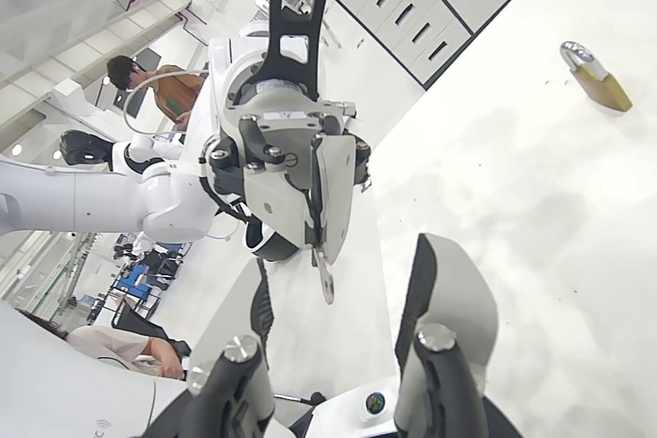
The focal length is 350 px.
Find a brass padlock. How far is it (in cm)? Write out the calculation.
Pixel: (595, 77)
Opposite edges: (565, 41), (621, 112)
Apparent size = sqrt((621 - 565)^2 + (112 - 41)^2) = 90 px
Actual size ≈ 6.8 cm
Distance = focal length * actual size / apparent size = 350 * 6.8 / 90 = 26.4 cm
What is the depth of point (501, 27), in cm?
43.9
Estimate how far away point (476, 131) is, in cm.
38.7
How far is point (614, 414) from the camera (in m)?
0.179
